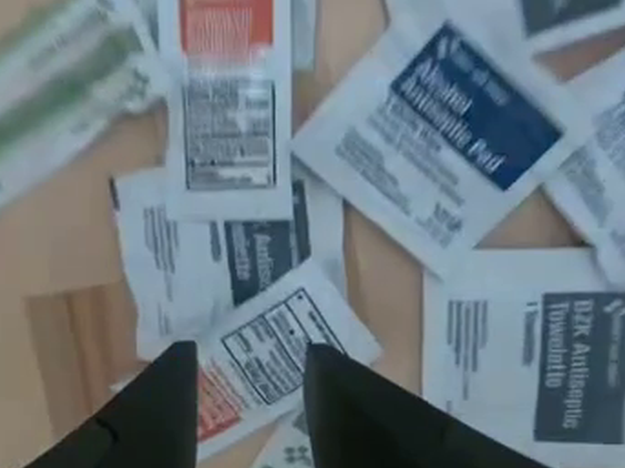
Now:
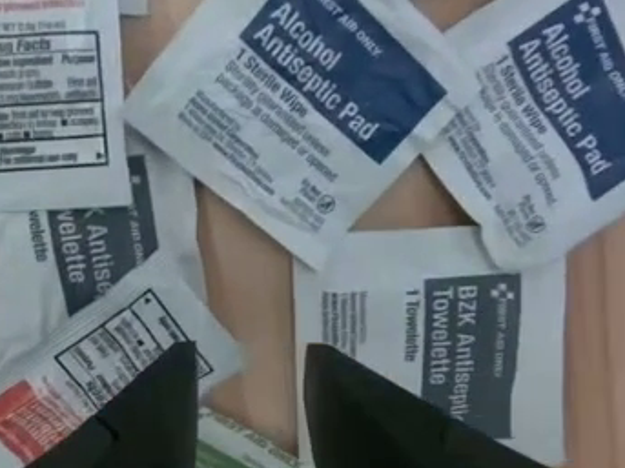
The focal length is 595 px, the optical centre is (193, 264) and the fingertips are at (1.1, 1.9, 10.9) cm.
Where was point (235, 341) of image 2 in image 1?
[372, 336]
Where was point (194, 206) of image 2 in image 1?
[341, 222]
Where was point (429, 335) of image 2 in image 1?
[545, 343]
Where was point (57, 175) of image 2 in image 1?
[234, 194]
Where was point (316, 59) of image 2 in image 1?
[450, 106]
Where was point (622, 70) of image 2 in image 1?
out of view
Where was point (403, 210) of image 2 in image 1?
[524, 232]
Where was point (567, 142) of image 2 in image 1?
out of view
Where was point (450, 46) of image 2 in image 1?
[570, 95]
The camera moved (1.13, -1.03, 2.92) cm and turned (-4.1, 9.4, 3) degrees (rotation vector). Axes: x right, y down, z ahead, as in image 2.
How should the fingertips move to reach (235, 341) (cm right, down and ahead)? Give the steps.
Match in image 1: (372, 336)
Lens distortion: small
Without the rotation = (372, 336) rotated by (4.1, -9.4, -3) degrees = (271, 285)
Shift in y = 285 - 341 = -56 px
Pixels from centre = 285 - 264 = 21 px
Depth = (focal length * move down - pixels from centre * move ahead) / shift = (595 * (-1.03) - 21 * 2.92) / (-56) = (-612.85 - 61.32) / (-56) = -674.17 / (-56) = 12.0 cm
Right of the camera = (x - centre x) * depth / focal length = (235 - 193) * 12.0 / 595 = 0.8 cm
Down from the camera = (y - centre y) * depth / focal length = (341 - 264) * 12.0 / 595 = 1.6 cm
From the fingertips = (right, down, depth) - fingertips = (0.8, 1.6, 12.0) - (1.1, 1.9, 10.9) = (-0.3, -0.3, 1.1) cm
Is that point where the fingertips would close? maybe
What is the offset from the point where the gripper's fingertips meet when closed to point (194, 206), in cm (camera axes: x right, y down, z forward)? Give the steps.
Match in image 1: (341, 222)
Lens distortion: small
Without the rotation = (341, 222) rotated by (4.1, -9.4, -3) degrees = (238, 175)
Shift in x = 238 - 194 = 44 px
Pixels from centre = 238 - 193 = 45 px
Depth = (focal length * move right - pixels from centre * move ahead) / shift = (595 * 1.13 - 45 * 2.92) / 44 = (672.35 - 131.4) / 44 = 540.95 / 44 = 12.3 cm
Right of the camera = (x - centre x) * depth / focal length = (194 - 193) * 12.3 / 595 = 0.0 cm
Down from the camera = (y - centre y) * depth / focal length = (206 - 264) * 12.3 / 595 = -1.2 cm
From the fingertips = (right, down, depth) - fingertips = (0.0, -1.2, 12.3) - (1.1, 1.9, 10.9) = (-1.1, -3.1, 1.4) cm
Is that point where the fingertips would close? no
